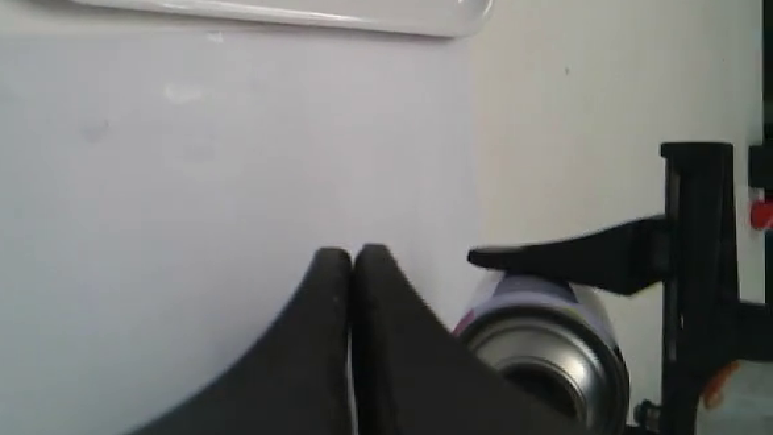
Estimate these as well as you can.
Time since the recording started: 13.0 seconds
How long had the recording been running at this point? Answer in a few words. 13.0 seconds
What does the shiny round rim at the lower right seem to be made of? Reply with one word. Metal
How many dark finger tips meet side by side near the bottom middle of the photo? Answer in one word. Two
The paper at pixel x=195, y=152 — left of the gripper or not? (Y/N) Y
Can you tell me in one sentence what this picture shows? A close view looks down on a pale surface with a white tray edge at the top, dark gripper parts at the bottom, and a can beside a black gripper-like device on the right.
